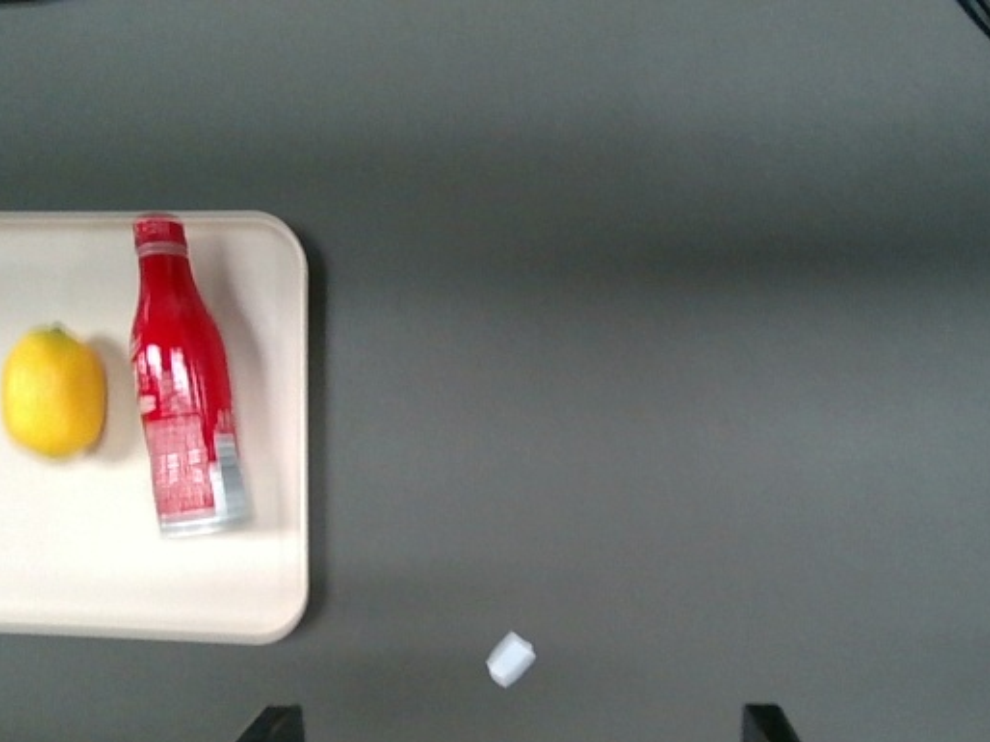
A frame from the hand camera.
Q: Guess how far the tray at (131, 579) is from the lens.
[a] 22.5 centimeters [b] 48.4 centimeters
A: [b] 48.4 centimeters
Q: How long is the coke bottle at (180, 401), measured along its longest visible side?
[a] 27.9 centimeters [b] 41.2 centimeters [c] 12.7 centimeters [d] 18.8 centimeters
A: [d] 18.8 centimeters
Q: Estimate depth: the coke bottle at (180, 401).
[a] 20.2 centimeters [b] 43.7 centimeters
A: [b] 43.7 centimeters
